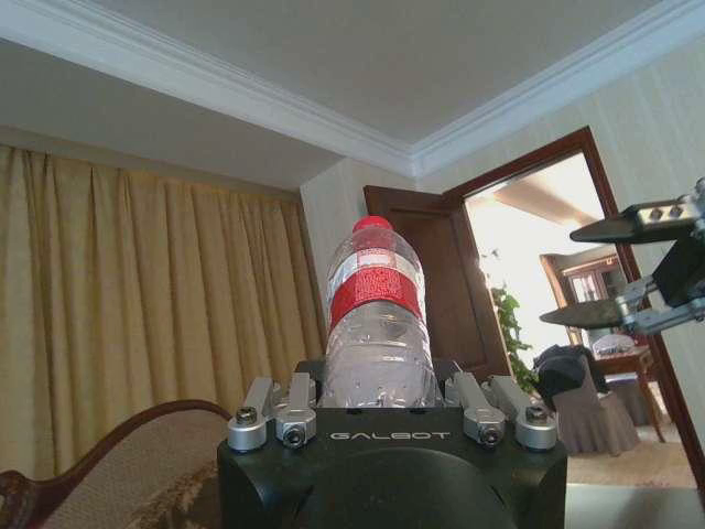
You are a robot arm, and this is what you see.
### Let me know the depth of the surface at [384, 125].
That's 273.8 centimetres.

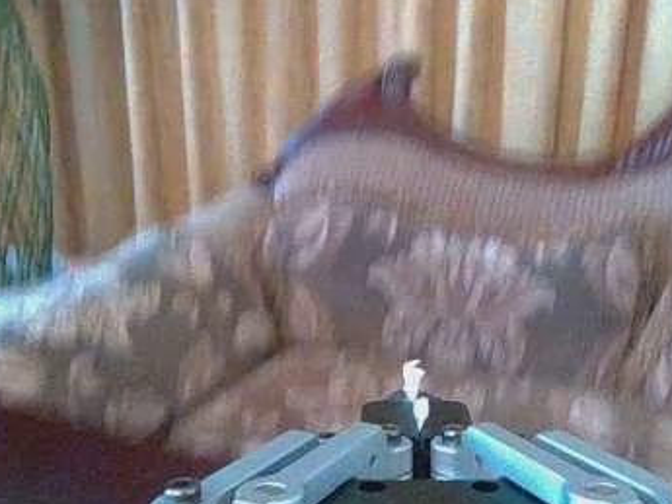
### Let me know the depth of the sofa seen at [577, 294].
That's 127.1 centimetres.

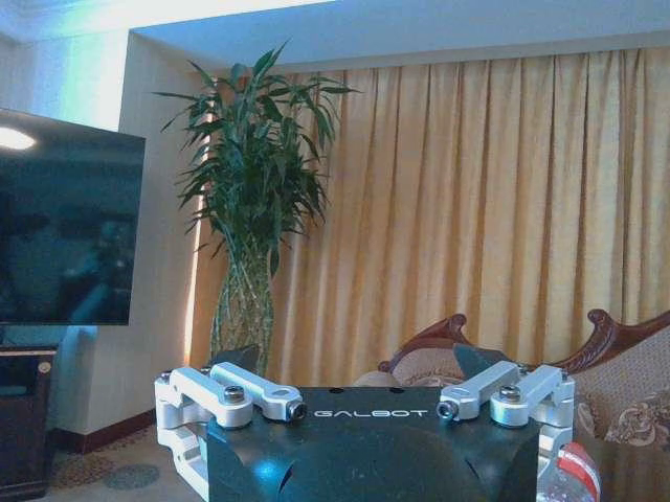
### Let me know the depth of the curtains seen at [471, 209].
That's 238.0 centimetres.

